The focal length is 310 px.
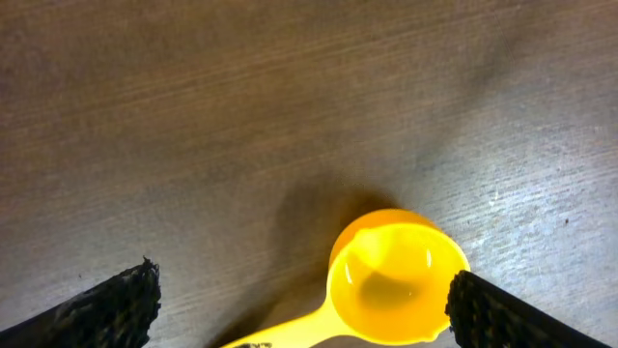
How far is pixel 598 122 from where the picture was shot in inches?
6.70

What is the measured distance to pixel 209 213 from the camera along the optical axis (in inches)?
6.25

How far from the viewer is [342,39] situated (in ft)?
0.488

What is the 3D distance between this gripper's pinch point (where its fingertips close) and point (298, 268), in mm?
76

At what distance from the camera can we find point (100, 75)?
14.2 centimetres

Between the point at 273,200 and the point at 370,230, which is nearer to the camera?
the point at 370,230

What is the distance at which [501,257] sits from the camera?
18.1 centimetres

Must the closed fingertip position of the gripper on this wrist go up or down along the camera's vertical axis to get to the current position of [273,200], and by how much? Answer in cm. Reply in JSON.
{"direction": "up", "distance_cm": 2.0}

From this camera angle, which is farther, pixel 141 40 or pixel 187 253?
pixel 187 253

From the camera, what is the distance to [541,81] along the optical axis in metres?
0.163

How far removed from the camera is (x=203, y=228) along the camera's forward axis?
16.0 cm

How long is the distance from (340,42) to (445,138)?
0.240 ft

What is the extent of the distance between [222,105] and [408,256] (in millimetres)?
123

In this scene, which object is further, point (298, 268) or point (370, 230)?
point (298, 268)

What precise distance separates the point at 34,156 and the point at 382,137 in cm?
16.7

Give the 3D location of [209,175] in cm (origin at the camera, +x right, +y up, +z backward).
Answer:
(-5.0, 0.0, -15.5)

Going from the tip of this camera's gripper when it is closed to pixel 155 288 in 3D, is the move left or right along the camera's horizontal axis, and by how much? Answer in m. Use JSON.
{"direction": "left", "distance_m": 0.045}

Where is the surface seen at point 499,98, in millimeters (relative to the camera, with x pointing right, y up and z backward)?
(99, 40, -162)

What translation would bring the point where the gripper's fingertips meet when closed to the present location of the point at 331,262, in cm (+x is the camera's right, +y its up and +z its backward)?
(1.1, -0.8, -5.2)

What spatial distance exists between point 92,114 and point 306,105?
100 mm

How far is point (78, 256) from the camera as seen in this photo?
0.157 m

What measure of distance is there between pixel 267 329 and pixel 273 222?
0.054 metres

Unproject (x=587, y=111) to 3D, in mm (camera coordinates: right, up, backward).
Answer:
(151, 34, -169)

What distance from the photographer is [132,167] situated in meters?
0.151
